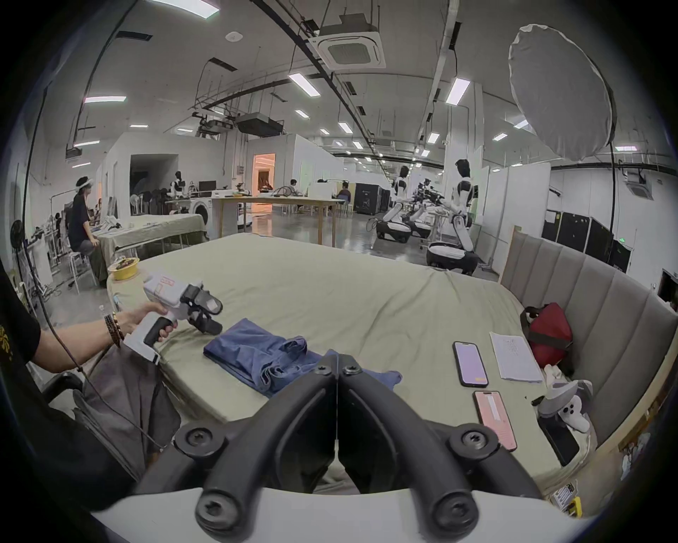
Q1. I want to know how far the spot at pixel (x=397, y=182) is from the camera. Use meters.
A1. 3.542

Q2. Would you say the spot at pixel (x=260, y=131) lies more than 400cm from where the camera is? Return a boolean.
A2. True

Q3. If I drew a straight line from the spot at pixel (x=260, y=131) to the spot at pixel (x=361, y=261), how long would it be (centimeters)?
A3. 744.9

